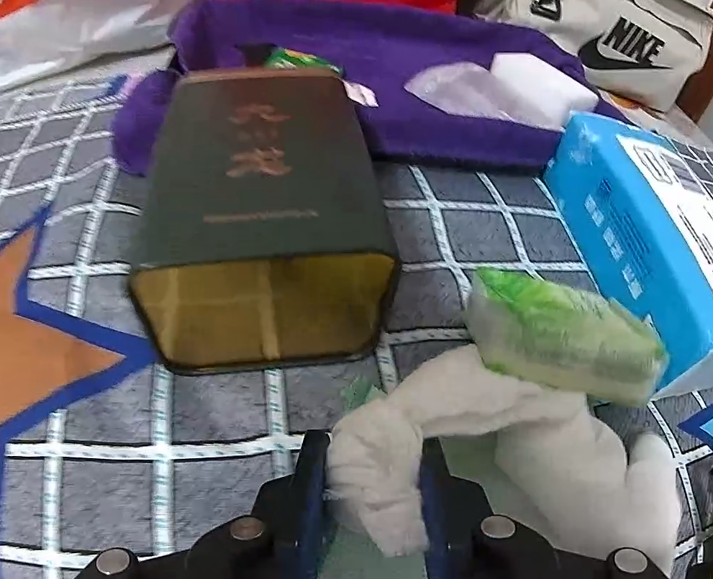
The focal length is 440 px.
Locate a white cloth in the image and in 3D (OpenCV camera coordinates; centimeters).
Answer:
(547, 456), at (5.7, 4.9, 11.6)

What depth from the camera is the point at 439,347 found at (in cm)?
17.5

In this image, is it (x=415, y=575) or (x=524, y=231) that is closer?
(x=415, y=575)

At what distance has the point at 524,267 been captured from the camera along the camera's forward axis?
213 millimetres

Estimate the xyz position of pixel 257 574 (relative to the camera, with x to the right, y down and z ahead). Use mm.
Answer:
(-19, 51, 67)

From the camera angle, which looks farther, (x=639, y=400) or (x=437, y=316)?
(x=437, y=316)

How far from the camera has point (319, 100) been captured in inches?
6.53

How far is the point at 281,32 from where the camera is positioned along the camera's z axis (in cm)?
33.2

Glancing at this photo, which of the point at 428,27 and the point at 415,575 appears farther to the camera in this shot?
the point at 428,27

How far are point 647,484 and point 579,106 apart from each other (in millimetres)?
288

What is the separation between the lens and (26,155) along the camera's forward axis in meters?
0.22

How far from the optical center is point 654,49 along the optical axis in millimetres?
367

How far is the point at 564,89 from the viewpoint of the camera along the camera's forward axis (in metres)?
0.29

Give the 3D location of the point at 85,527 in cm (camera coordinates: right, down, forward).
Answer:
(-9.1, 7.6, 11.1)

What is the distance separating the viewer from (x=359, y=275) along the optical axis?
0.13 m

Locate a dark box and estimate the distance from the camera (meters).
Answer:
(262, 236), 0.116 meters

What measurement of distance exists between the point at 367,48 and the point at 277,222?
295mm

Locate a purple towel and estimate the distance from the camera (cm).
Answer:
(377,78), 30.7 cm

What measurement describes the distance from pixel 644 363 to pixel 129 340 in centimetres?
19.2

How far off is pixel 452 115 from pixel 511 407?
16.4cm

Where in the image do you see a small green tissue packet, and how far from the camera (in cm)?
[564,336], 13.2 cm
